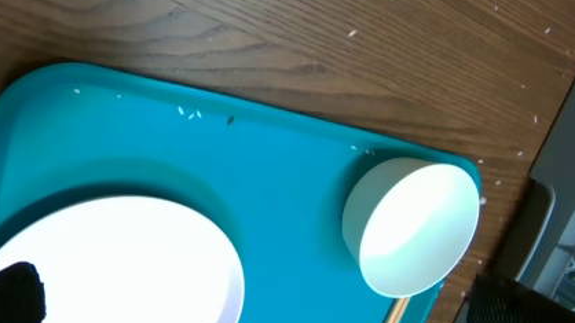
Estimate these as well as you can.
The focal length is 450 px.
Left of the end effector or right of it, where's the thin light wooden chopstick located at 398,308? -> Right, that's it.
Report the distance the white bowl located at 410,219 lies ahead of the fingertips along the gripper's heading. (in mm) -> 253 mm in the pointing direction.
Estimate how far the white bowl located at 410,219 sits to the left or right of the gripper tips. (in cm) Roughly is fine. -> Close to 14 cm to the right.
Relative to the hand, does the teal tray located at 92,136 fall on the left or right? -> Left, that's it.
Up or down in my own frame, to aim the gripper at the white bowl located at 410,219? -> For pointing at the white bowl located at 410,219, the required vertical shift in gripper coordinates is down.
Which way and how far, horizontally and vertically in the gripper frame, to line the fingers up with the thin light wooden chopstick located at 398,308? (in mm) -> Move the gripper 139 mm to the right and 283 mm down.
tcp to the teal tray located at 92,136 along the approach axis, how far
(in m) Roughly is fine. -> Roughly 0.18 m ahead of the tips.
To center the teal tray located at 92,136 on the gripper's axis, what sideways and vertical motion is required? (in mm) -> The sideways and vertical offset from the gripper's axis to the teal tray located at 92,136 is 102 mm to the left and 54 mm down.
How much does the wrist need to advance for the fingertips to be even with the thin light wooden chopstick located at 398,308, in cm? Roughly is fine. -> Roughly 25 cm.
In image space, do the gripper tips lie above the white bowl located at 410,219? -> No.
